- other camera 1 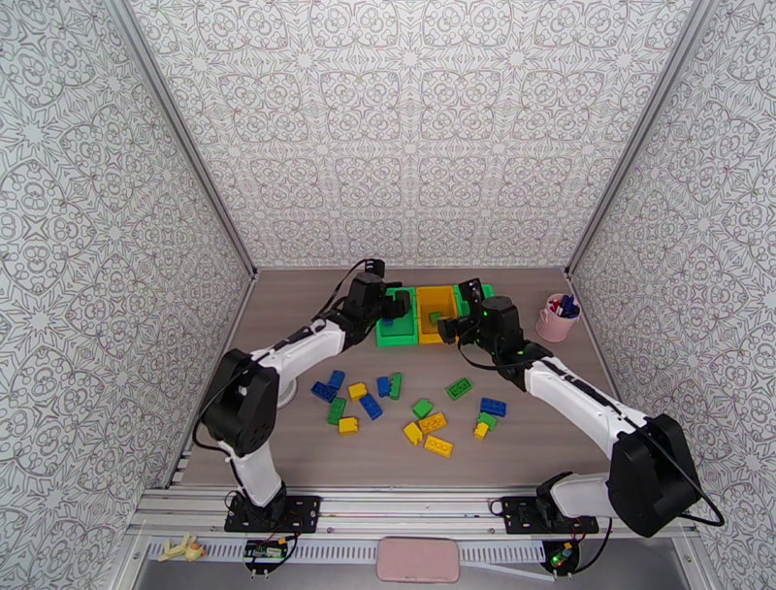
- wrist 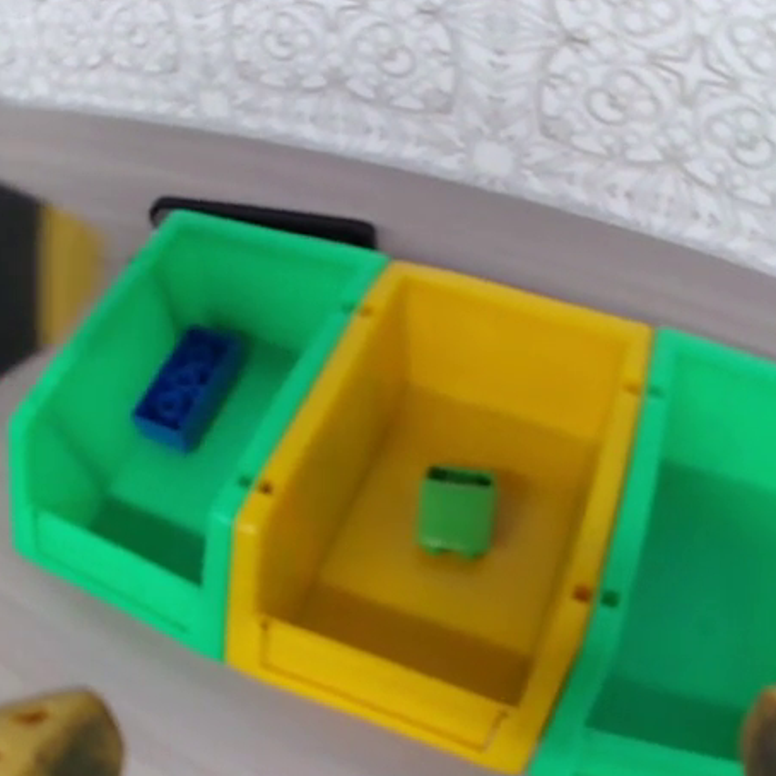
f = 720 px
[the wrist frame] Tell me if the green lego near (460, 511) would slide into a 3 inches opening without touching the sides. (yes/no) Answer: yes
